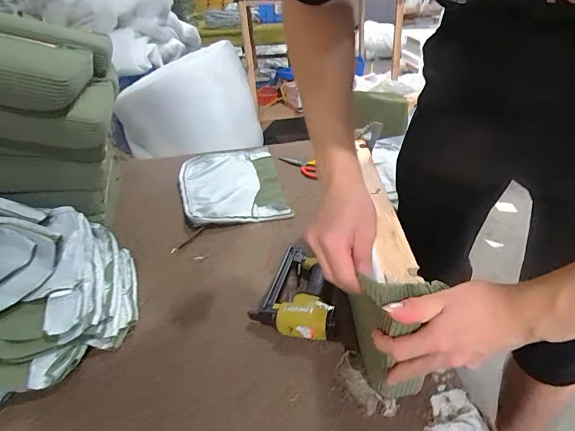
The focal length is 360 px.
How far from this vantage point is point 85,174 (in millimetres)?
724

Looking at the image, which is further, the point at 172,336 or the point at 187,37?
the point at 187,37

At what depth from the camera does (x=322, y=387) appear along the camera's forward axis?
0.485 meters

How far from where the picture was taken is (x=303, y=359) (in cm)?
52.5

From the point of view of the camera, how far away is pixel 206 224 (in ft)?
2.677

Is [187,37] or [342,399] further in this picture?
[187,37]

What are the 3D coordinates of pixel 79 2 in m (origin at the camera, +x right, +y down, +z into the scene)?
(-0.890, -0.918, 1.577)

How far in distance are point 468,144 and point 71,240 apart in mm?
646

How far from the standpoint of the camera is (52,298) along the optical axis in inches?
21.91

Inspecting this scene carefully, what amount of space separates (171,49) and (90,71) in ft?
5.096

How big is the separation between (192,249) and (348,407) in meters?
0.443

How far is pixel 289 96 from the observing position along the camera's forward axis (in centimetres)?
191.7

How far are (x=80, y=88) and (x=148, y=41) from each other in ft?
4.626

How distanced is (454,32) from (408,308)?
379 mm

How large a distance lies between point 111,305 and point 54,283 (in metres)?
0.088

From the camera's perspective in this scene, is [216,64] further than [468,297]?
Yes

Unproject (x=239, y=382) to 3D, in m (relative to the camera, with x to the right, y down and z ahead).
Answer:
(-0.066, 0.237, 0.515)

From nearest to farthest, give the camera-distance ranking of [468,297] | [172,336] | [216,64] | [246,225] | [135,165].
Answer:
1. [468,297]
2. [172,336]
3. [246,225]
4. [135,165]
5. [216,64]

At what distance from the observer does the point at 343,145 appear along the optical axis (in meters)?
0.386

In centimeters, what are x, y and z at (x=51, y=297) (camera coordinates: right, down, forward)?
(-34.9, 12.2, 55.7)

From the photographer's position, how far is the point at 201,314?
631mm

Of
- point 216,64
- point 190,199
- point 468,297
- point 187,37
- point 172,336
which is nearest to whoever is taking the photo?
point 468,297

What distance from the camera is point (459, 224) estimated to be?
53.7 cm
